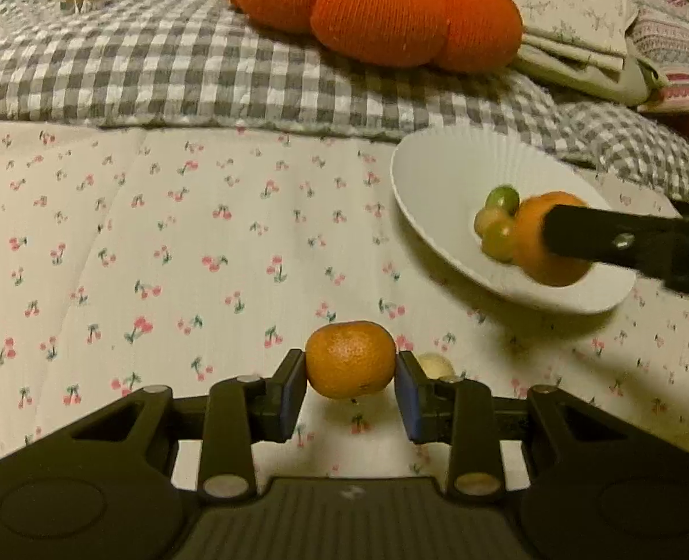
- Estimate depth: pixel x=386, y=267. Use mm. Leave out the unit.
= 280
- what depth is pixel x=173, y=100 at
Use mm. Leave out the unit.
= 331
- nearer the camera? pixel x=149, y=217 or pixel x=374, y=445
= pixel x=374, y=445
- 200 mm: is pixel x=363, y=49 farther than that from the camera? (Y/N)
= Y
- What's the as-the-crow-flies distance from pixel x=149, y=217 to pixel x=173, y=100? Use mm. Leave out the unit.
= 127
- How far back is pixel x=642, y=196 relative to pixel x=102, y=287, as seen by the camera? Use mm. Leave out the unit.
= 178
